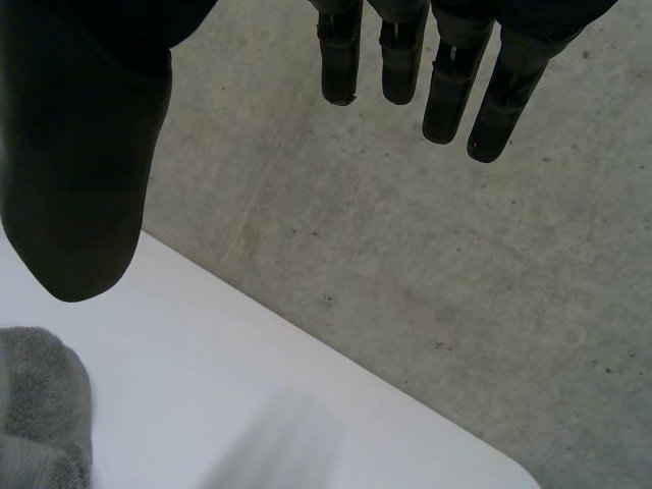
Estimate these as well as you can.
> Distance, pixel (510, 201) to pixel (323, 158)? (Unit: mm) Reply in plain English.
That's roughly 309 mm.
> Give the depth of pixel (243, 278) relative to the camera. (Unit: mm) Reply in plain English.
About 754 mm from the camera.
> Checking: how far is pixel (281, 338) from my camera right now? (Unit: mm) Reply in plain English.
Around 672 mm.
> Pixel (510, 201) or pixel (143, 441): which one is nearer the camera? Reply in plain English.
Pixel (143, 441) is in front.
> Depth of pixel (323, 158) from the viewer? (Unit: mm) Reply in plain English.
Roughly 688 mm.
> How far is pixel (532, 428) from where the picture was taken? (Unit: mm) Reply in plain English.
I'd say 655 mm.
> Is pixel (171, 188) out past 380 mm from the camera? Write 1 for yes and 0 for no.
1
> Taking depth into account, what's the distance between pixel (171, 188) and pixel (243, 278)? (Unit: mm) Reply in plain English.
They're about 224 mm apart.
